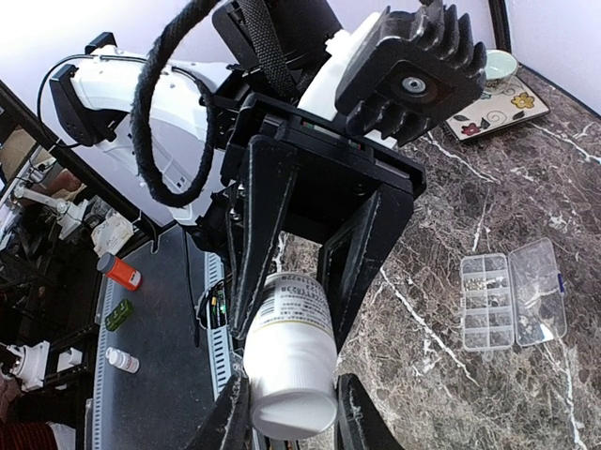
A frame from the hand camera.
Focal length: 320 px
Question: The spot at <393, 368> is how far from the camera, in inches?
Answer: 14.5 inches

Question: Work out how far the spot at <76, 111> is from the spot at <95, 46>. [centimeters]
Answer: 7.8 centimeters

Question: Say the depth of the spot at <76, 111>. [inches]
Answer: 11.5 inches

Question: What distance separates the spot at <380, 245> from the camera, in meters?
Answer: 0.134 meters

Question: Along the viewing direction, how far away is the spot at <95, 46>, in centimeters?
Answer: 27.8 centimeters

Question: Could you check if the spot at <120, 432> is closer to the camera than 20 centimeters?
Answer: no

